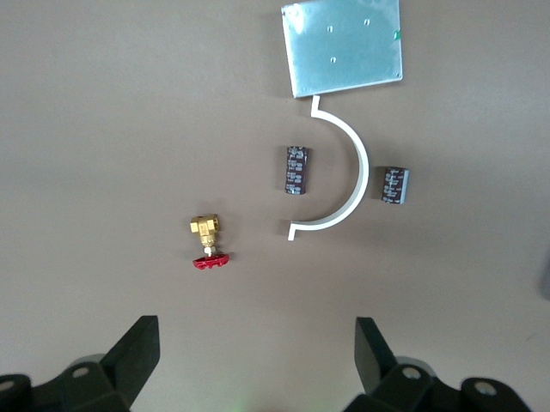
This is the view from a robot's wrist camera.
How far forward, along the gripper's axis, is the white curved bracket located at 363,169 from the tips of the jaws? 28.4 cm.
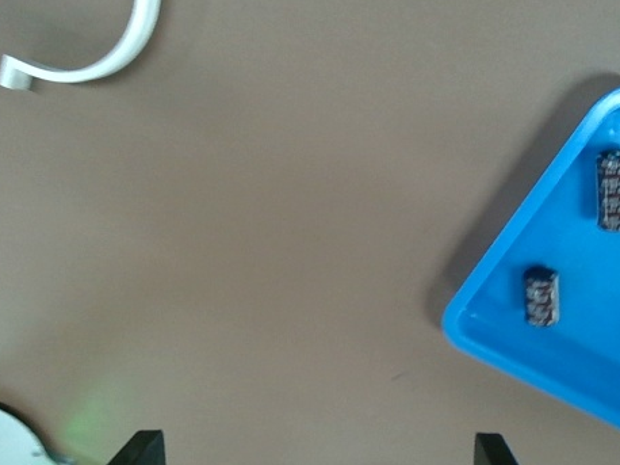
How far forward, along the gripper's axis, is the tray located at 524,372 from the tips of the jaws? 32.3 cm.
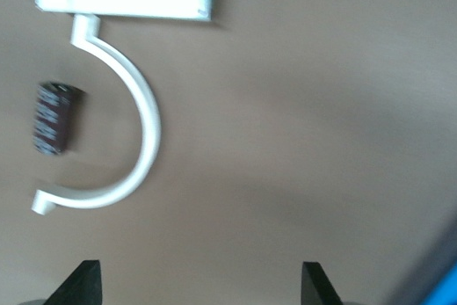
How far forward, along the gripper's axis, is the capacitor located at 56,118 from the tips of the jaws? 14.1 cm.
